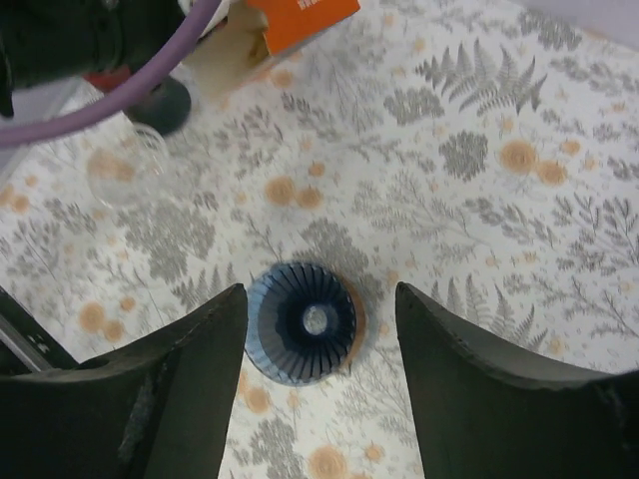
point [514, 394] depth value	5.6 cm
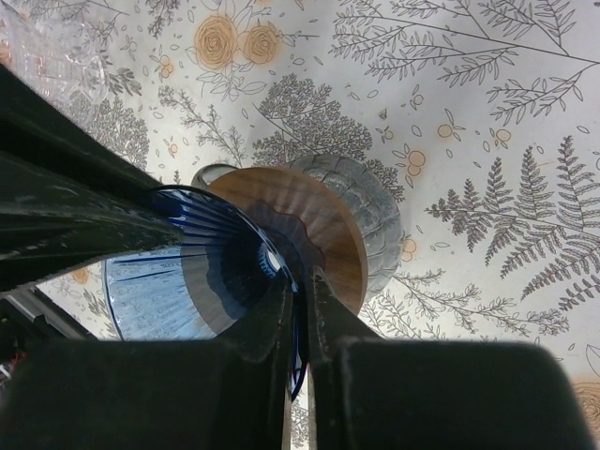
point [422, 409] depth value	3.0 cm
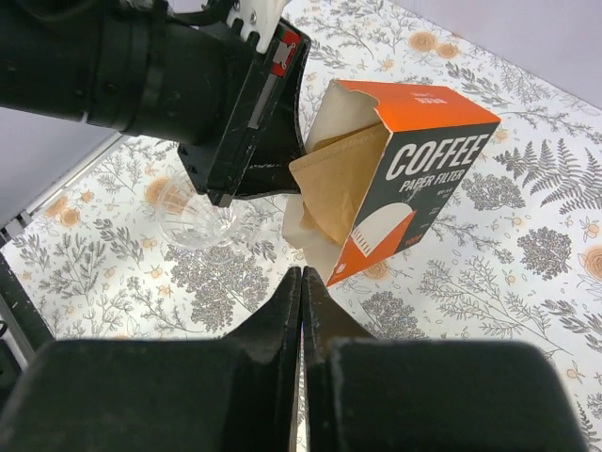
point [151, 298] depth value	47.2 cm
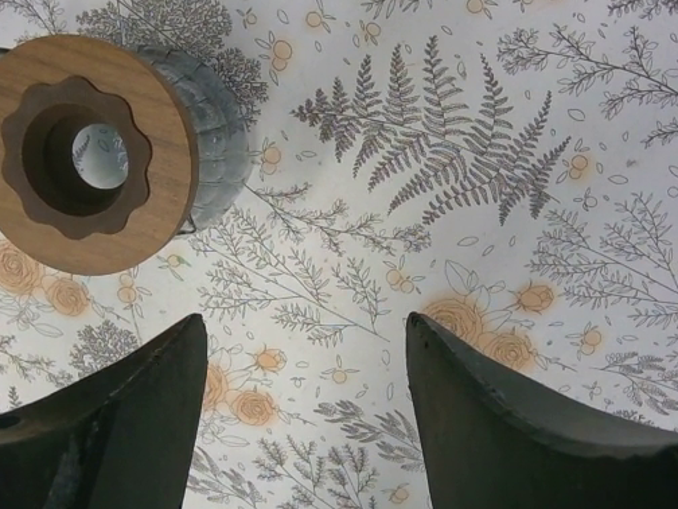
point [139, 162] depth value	21.1 cm
